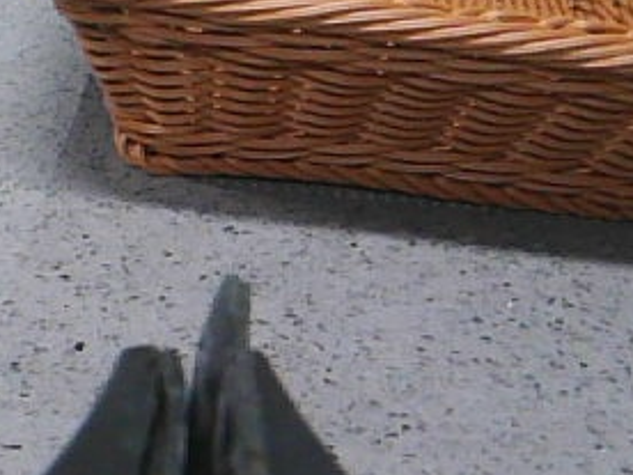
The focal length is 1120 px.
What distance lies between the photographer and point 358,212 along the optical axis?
31.7cm

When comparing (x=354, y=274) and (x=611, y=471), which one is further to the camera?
(x=354, y=274)

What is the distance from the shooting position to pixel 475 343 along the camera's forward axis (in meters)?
0.27

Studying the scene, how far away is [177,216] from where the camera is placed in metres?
0.30

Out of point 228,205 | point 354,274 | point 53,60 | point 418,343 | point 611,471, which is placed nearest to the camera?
point 611,471

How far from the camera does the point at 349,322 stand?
0.27m

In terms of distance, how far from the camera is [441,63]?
275 millimetres

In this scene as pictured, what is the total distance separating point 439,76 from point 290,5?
42 mm

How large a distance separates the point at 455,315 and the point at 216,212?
0.231ft

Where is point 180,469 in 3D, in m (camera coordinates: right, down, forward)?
(-0.013, 0.022, 0.106)

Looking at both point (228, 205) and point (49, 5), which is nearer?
point (228, 205)

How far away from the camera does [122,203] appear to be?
30.0cm

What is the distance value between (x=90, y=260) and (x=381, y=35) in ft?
0.29

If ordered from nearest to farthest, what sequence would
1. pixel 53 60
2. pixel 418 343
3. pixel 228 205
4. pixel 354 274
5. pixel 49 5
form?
pixel 418 343 < pixel 354 274 < pixel 228 205 < pixel 53 60 < pixel 49 5

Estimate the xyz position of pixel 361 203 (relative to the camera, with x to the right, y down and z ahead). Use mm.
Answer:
(13, -10, 322)

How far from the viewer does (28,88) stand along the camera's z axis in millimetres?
355

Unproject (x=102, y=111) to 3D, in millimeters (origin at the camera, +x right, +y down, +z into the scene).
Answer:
(-68, -40, 349)

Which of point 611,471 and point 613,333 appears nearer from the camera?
point 611,471

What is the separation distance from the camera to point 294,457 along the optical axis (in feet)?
0.30

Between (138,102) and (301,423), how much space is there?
0.687 feet

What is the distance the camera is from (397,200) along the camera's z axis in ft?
1.07

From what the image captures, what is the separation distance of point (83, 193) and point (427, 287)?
95mm

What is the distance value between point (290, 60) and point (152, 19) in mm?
36
